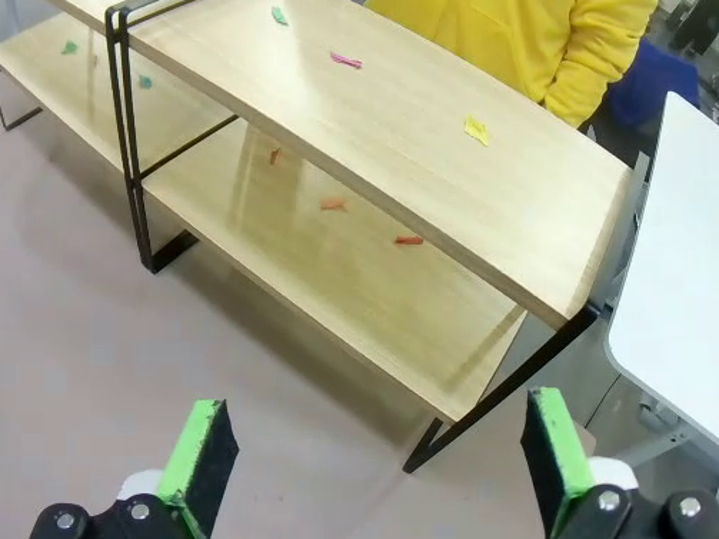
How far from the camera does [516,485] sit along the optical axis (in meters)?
0.570

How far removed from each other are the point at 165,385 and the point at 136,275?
0.512 ft

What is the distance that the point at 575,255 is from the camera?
31.9 centimetres

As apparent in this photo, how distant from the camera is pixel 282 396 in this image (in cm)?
57.9

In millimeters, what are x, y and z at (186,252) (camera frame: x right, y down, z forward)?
(-229, -22, 658)

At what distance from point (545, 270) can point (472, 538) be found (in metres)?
0.373

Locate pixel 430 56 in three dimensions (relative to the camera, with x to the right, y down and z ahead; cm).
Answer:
(6.2, -18.6, 42.3)

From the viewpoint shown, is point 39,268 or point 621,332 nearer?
point 39,268

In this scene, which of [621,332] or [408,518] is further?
[621,332]

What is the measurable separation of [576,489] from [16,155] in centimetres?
86.4

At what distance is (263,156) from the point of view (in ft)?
1.857

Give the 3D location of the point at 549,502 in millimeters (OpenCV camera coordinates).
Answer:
(45, 56, 109)

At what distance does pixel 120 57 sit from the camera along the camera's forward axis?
14.95 inches

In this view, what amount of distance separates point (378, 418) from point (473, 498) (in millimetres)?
149

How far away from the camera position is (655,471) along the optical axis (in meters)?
1.346

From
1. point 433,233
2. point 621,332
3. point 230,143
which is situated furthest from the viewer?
point 621,332

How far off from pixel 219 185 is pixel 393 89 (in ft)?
0.768

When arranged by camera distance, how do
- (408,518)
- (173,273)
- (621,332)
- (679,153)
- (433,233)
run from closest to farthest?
(433,233), (408,518), (173,273), (621,332), (679,153)

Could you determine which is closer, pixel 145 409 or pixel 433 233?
pixel 433 233

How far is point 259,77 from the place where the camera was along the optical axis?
352 millimetres

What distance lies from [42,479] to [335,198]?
17.72 inches

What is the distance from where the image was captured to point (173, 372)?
56.2cm

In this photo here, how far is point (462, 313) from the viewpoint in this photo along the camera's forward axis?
50.0 centimetres
